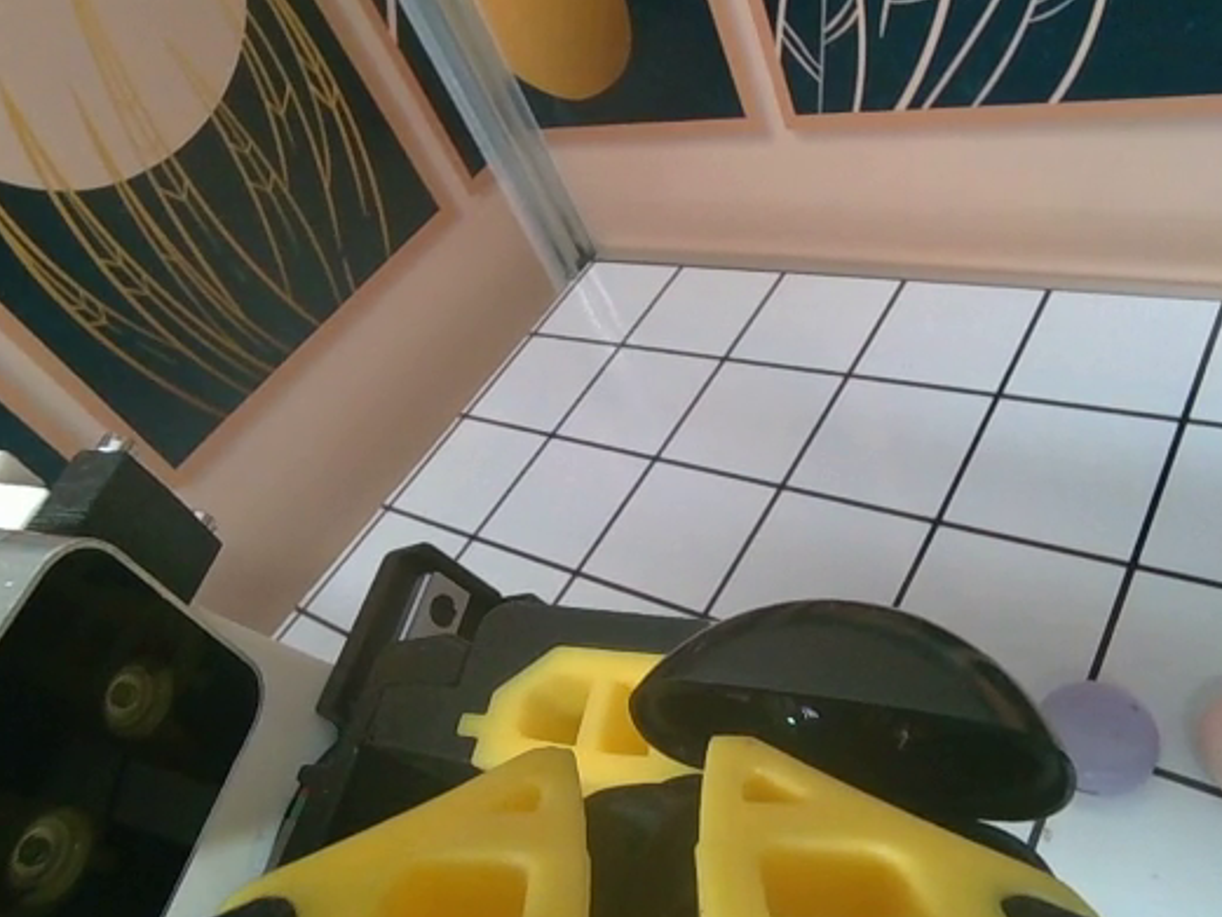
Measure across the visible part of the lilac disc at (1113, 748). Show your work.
Actual span ≈ 4.6 cm
Opposite edges: (1082, 682), (1132, 788)
Apparent span = sqrt((1132 - 1082)^2 + (788 - 682)^2) = 117 px
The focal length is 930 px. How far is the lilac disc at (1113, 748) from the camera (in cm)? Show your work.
Depth = focal length * actual span / apparent span = 930 * 4.6 / 117 = 36.6 cm
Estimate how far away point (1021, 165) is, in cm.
58.8
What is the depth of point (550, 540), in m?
0.626
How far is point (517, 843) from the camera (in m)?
0.071
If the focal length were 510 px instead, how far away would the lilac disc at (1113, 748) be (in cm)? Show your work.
Depth = focal length * actual span / apparent span = 510 * 4.6 / 117 = 20.1 cm
